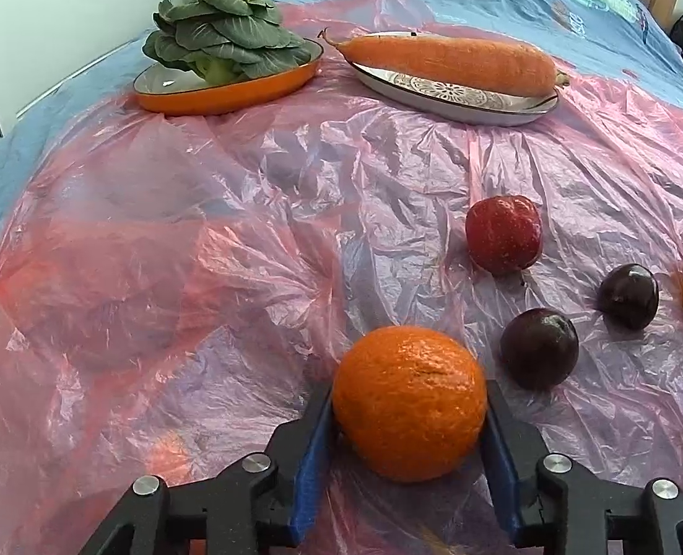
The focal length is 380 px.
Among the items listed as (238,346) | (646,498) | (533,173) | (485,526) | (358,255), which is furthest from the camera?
(533,173)

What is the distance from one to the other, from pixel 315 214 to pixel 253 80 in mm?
148

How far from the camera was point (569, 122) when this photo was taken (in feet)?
0.83

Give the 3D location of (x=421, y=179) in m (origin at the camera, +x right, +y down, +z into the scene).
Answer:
(0.039, -0.049, 0.183)

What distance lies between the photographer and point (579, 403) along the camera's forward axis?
0.11 metres

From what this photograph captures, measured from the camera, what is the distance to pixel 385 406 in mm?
87

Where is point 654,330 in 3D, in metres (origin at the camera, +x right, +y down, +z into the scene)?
(0.139, 0.023, 0.127)

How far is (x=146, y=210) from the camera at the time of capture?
156 millimetres

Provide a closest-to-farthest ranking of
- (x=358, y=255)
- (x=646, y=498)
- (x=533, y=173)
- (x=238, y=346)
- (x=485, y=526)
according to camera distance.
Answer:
(x=646, y=498) < (x=485, y=526) < (x=238, y=346) < (x=358, y=255) < (x=533, y=173)

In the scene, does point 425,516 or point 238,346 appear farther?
point 238,346

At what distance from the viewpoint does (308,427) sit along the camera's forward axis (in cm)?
9.1

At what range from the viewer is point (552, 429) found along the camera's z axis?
10.3 centimetres

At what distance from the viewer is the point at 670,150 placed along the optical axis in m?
0.24

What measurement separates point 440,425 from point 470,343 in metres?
0.05

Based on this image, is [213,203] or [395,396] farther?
[213,203]

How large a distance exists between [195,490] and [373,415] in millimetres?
47

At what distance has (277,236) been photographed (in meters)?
0.15

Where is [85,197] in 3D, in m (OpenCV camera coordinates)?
(-0.138, -0.043, 0.166)

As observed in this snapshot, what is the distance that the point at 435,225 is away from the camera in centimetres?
16.3

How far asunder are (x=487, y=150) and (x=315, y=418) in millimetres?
183

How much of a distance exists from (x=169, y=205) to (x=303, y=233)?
0.07 metres

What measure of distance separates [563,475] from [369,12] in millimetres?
463

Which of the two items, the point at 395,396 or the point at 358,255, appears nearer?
the point at 395,396
